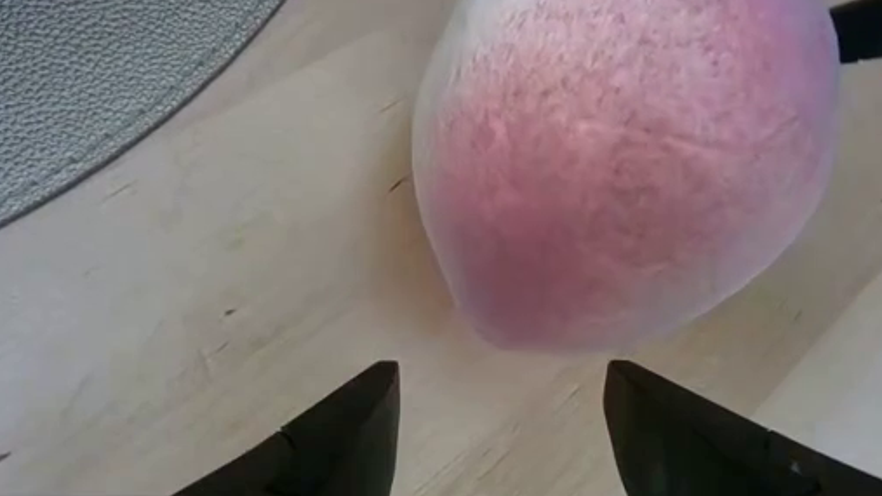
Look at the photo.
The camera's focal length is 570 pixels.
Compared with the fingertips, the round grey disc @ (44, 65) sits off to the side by 9.1 cm left.
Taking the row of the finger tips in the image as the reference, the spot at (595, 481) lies below it.
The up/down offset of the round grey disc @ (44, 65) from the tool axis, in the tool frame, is 6.0 cm up.
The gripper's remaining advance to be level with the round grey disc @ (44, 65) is 2.5 cm.
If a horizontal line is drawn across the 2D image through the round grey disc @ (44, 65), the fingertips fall below it.
